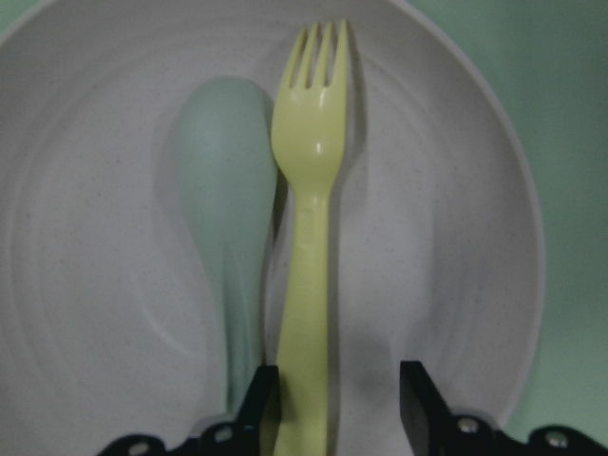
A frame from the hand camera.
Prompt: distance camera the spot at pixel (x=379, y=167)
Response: The spot at pixel (x=379, y=167) sits about 0.161 m away.

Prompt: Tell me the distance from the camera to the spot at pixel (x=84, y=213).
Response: Around 0.165 m.

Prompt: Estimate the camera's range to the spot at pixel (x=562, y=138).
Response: That's 0.158 m.

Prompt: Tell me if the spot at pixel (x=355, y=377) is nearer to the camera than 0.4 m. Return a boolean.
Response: true

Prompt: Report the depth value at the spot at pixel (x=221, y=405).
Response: About 0.164 m.

